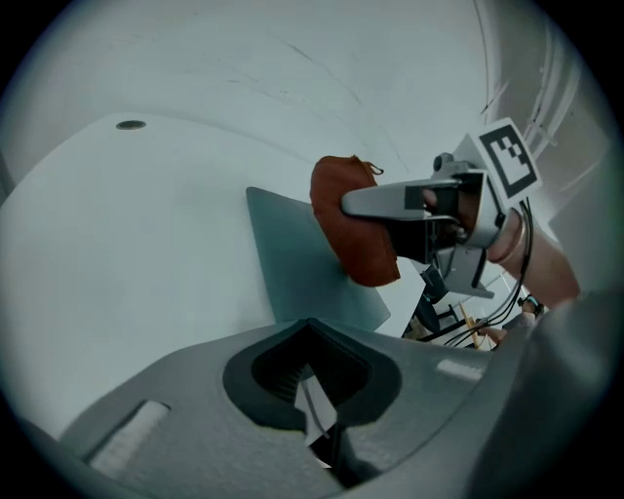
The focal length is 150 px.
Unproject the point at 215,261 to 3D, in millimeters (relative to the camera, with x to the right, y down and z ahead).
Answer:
(-84, 13, 116)

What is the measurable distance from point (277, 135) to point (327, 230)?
1.555 ft

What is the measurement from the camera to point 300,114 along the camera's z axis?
15.45 inches

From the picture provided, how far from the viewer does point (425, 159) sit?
81.1cm

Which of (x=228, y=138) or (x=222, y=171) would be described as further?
(x=228, y=138)

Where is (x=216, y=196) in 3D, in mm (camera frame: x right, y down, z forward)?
(-120, -65, 163)

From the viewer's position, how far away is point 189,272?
0.317 ft

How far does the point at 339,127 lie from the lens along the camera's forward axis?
18.68 inches

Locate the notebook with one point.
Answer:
[298, 262]

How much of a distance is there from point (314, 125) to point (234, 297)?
0.590 m

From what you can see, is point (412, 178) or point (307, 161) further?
point (412, 178)

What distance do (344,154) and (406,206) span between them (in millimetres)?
623

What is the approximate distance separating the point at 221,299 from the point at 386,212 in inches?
6.00

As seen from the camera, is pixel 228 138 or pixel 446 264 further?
pixel 228 138

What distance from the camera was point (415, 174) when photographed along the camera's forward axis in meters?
0.919

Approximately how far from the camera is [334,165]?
0.145 meters

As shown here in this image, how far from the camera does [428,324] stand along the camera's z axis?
1.105m

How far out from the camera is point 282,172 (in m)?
0.327
